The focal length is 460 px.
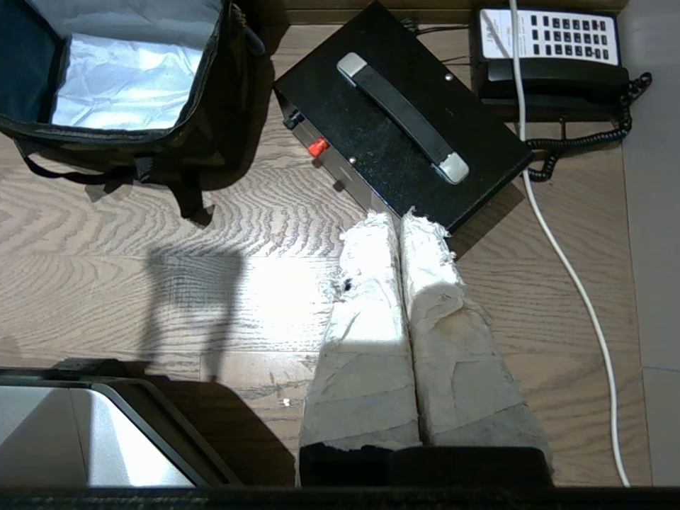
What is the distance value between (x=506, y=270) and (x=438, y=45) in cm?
36.7

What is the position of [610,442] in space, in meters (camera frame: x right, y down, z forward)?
(0.375, 0.259, 0.610)

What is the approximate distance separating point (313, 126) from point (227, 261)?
9.48 inches

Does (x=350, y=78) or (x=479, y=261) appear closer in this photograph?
(x=350, y=78)

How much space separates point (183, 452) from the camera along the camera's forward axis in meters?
0.396

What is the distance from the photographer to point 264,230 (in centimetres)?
66.9

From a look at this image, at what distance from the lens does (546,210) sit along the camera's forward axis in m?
0.652

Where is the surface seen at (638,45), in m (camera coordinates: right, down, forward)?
(0.420, -0.295, 0.621)

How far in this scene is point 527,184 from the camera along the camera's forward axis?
2.139 ft

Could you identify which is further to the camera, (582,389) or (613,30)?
(613,30)

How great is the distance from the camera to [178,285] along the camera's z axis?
660 millimetres

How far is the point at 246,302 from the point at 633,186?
0.577m

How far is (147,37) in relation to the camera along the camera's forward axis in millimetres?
694

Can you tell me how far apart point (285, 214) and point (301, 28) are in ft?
0.991

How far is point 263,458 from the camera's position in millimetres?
613

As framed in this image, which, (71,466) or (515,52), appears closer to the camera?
(71,466)

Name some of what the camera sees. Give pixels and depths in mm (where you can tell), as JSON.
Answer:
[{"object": "black telephone", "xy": [550, 57], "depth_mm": 641}, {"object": "white cable", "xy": [578, 283]}, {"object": "wooden floor", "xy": [115, 270], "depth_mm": 667}, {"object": "camouflage bag", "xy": [106, 134], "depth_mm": 520}, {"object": "case", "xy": [391, 134], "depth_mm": 528}]

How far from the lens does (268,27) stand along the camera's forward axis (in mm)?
719
